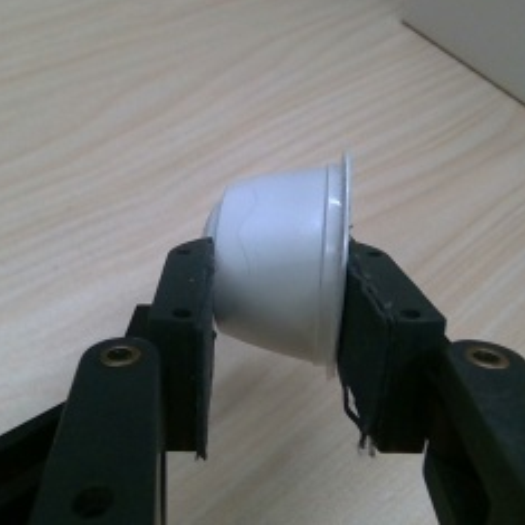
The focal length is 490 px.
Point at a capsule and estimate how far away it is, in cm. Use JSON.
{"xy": [284, 266], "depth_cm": 9.4}
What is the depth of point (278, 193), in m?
0.10
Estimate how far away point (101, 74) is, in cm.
23.5
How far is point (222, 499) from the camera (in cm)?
13.3
